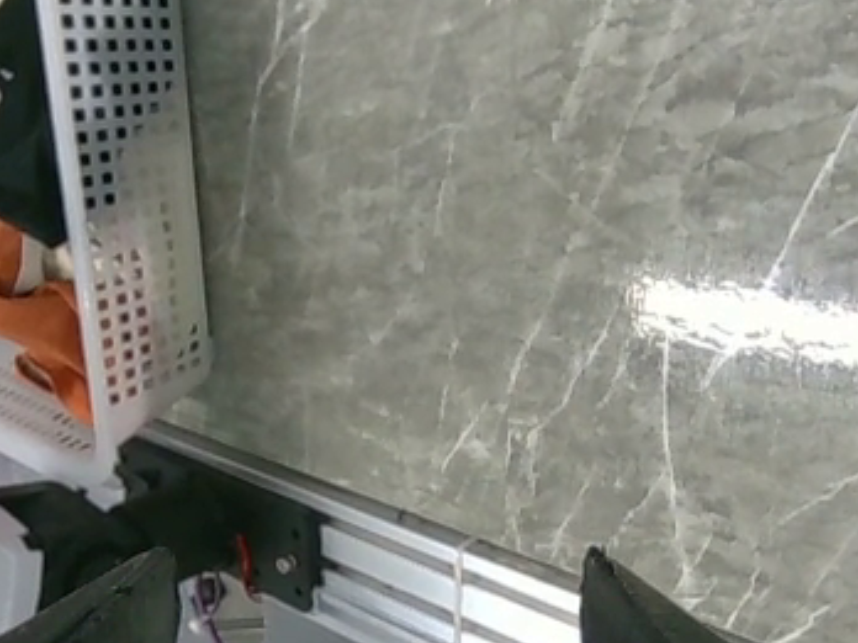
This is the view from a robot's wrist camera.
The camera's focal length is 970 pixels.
(1) Work out how far left or right the black cloth located at column 13, row 156 is from the claw. (in centimeters) Round it.
Solution: Roughly 20 cm to the left.
(2) Give the depth of the black cloth located at column 13, row 156 relative to the camera. (in centimeters) Round it.
Solution: 50 cm from the camera.
(3) Sideways distance, fingertips to the orange cloth located at column 35, row 321? (in centimeters) Round it.
Solution: That's 20 cm to the left.
(4) Compute the distance along the gripper's forward axis from the finger tips to the orange cloth located at column 35, row 321. (in centimeters) Round it.
Solution: The orange cloth located at column 35, row 321 is 31 cm ahead.
